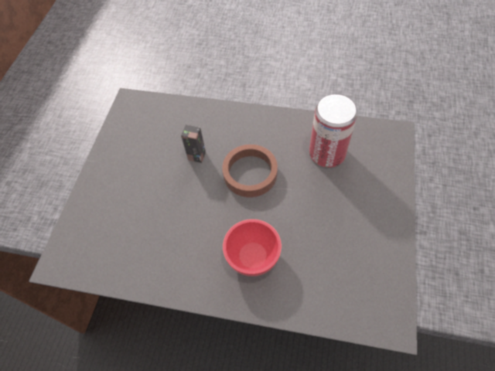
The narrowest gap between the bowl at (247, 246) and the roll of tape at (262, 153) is 7cm.
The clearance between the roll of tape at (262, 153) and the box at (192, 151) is 4cm.
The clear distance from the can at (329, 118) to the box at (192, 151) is 19cm.
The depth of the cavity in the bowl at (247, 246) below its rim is 4cm.
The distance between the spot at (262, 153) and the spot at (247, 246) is 17cm.
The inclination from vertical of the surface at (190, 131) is 90°.
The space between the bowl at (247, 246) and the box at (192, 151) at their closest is 16cm.
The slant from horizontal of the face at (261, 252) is 1°.
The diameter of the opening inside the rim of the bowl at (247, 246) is 8cm.
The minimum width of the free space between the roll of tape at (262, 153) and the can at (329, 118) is 7cm.
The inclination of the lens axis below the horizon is 59°.
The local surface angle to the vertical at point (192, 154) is 0°.
